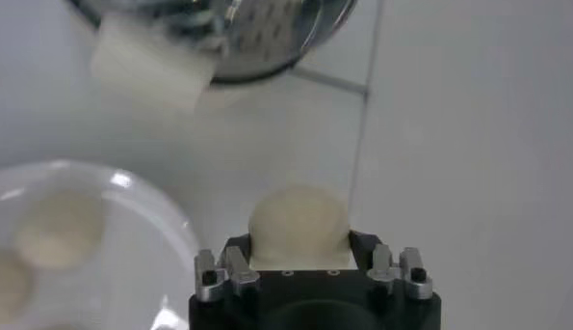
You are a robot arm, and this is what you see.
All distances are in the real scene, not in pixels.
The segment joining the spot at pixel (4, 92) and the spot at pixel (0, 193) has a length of 115 mm.
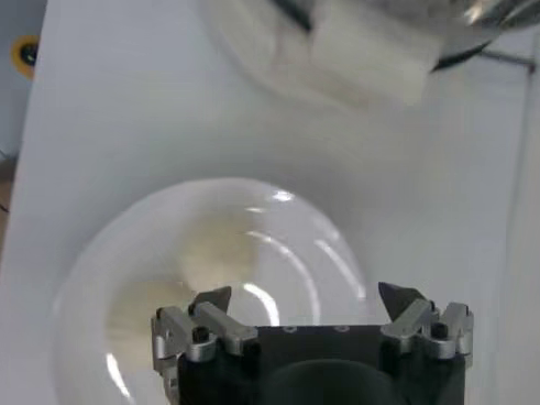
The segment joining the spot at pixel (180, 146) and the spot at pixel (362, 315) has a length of 268 mm.
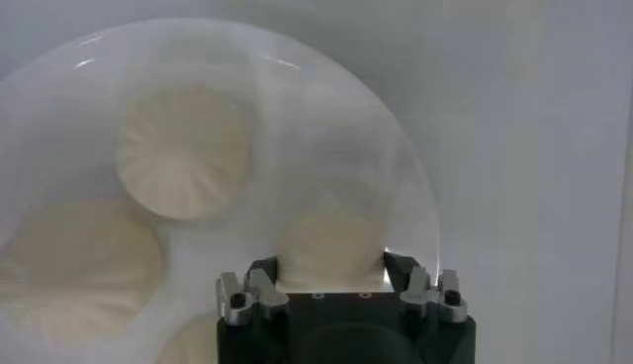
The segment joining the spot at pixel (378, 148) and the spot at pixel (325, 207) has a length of 56 mm.
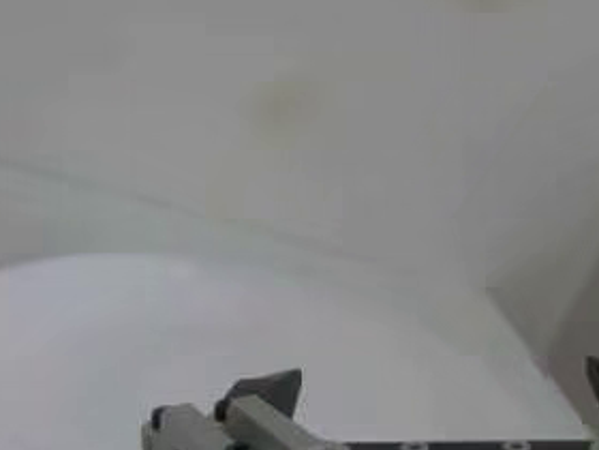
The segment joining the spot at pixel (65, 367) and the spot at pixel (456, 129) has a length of 493 mm.
